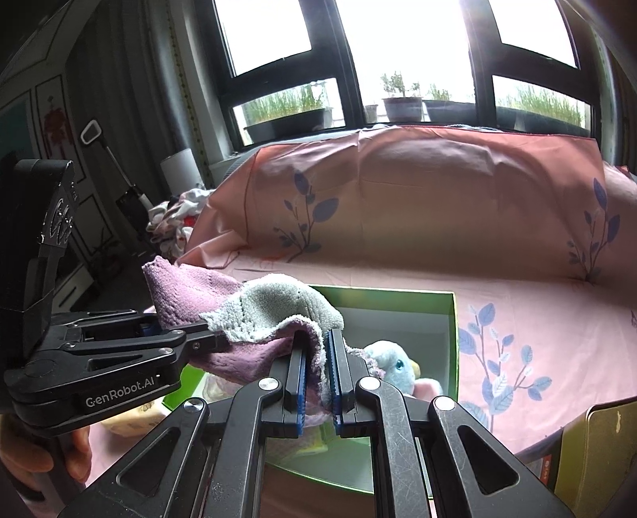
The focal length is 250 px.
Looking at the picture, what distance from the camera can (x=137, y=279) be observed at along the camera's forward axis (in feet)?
4.926

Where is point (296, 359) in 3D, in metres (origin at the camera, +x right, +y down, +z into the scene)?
(-0.008, 0.034, 0.093)

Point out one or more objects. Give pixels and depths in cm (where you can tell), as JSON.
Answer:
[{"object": "towel", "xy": [271, 307], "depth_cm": 12.7}, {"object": "gold tin", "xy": [597, 438]}, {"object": "blue plush toy", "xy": [390, 363], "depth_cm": 19.8}, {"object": "box", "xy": [454, 319], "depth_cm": 21.3}]

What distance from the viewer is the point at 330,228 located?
1.557 ft

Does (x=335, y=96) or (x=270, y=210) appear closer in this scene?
(x=270, y=210)

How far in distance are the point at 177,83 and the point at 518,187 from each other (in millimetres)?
1432

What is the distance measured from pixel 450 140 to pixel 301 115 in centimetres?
90.4

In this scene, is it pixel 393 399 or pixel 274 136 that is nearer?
pixel 393 399

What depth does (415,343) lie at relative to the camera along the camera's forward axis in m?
0.273

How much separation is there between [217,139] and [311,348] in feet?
4.288

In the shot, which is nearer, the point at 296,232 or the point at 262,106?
the point at 296,232

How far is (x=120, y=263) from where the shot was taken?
5.698 ft

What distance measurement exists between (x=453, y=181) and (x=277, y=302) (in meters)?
0.369

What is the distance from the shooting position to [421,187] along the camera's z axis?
1.212ft

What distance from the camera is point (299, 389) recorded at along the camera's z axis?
0.078 meters

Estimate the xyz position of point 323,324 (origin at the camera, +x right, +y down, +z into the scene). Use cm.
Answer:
(0.4, 2.6, 12.1)

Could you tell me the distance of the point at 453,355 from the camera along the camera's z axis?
192mm

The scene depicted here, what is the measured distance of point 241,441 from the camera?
52 mm
